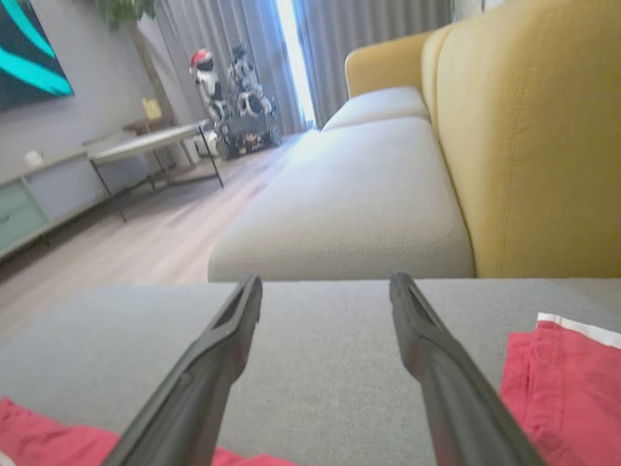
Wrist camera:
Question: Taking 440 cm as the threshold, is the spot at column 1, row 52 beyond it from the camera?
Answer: No.

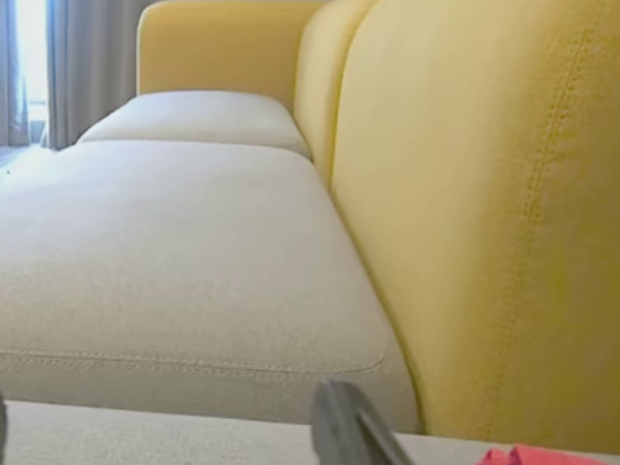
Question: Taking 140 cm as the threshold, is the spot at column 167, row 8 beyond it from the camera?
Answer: Yes.

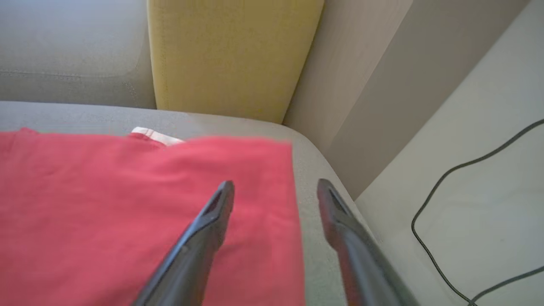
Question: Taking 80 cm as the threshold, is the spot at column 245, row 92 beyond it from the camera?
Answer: No.

